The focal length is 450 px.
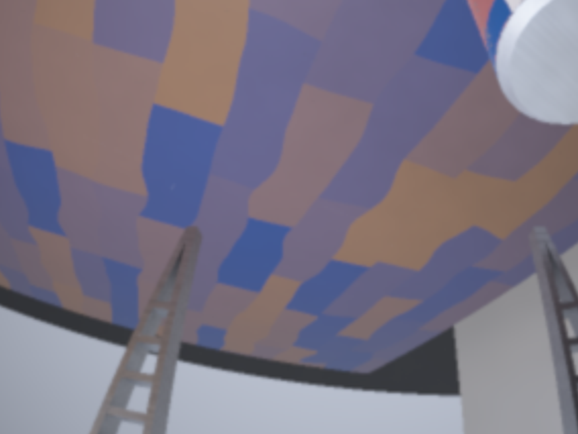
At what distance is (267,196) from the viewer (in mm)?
402

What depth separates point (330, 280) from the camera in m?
0.526

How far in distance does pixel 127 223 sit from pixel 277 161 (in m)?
0.204

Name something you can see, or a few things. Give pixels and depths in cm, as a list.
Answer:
- can [556,7]: 11.6 cm

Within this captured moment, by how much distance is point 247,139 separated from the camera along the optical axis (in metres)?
0.344

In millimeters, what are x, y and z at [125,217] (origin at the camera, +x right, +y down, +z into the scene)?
(-173, 3, 459)

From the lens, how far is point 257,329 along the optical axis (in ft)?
2.260

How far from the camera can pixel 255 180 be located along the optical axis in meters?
0.385

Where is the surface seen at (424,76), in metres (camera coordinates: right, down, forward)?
(0.088, -0.091, 0.276)

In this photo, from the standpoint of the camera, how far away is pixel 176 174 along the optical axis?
15.34 inches

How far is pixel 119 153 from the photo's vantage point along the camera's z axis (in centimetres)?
37.5

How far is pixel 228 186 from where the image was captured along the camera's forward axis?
15.58 inches
